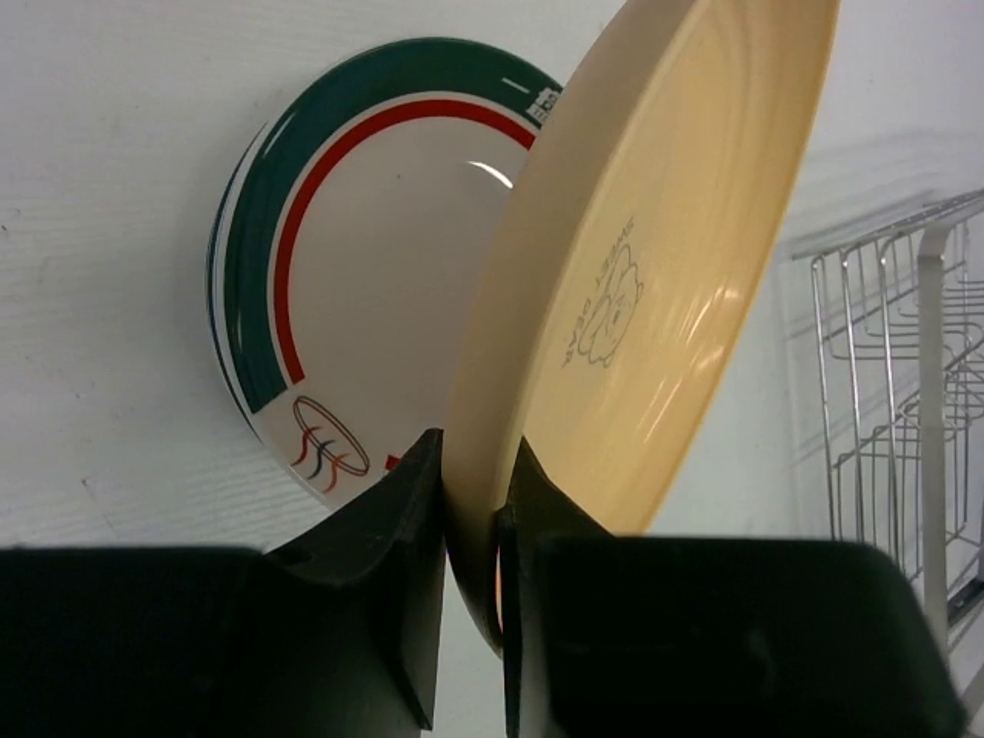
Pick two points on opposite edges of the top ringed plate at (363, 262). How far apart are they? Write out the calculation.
Real size ≈ 16.2 cm
Edges: (280, 455), (429, 38)
Size in pixels = √((429 − 280)² + (455 − 38)²) = 443 px
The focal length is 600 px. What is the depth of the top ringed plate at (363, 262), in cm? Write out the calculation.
Depth = focal length × real size / size in pixels = 600 × 16.2 / 443 = 21.9 cm
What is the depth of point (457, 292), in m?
0.274
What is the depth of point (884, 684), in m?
0.029
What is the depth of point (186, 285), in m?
0.230
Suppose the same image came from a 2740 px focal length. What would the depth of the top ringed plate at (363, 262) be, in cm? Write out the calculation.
Depth = focal length × real size / size in pixels = 2740 × 16.2 / 443 = 100.2 cm
